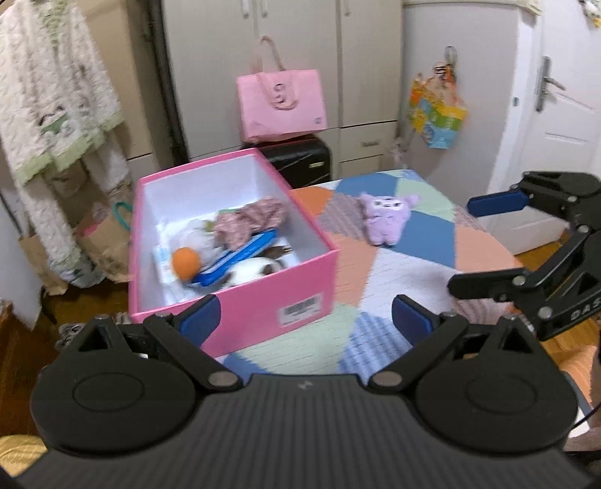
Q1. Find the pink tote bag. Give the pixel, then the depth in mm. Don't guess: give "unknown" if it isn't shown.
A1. x=282, y=105, 976 mm

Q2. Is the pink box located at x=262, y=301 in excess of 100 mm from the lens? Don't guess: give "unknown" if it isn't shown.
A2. yes

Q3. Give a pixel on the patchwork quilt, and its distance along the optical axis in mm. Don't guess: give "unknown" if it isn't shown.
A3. x=375, y=263, 398 mm

